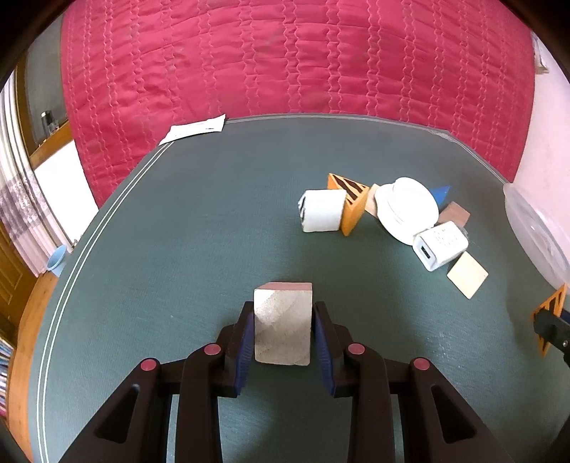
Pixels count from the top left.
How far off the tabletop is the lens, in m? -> Approx. 0.129 m.
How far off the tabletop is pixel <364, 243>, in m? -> Approx. 0.000 m.
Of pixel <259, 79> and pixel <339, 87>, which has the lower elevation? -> Pixel <339, 87>.
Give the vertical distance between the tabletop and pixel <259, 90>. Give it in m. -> Approx. 0.065 m.
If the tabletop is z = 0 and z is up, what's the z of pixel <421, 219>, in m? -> Approx. 0.025 m.
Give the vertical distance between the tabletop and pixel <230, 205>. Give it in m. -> Approx. 0.000 m.
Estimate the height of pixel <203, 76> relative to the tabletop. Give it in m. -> Approx. 0.125 m.
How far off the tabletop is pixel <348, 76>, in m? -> Approx. 0.103 m.
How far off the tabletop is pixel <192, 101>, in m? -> Approx. 0.065 m.
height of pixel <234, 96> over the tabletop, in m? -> Approx. 0.056 m.
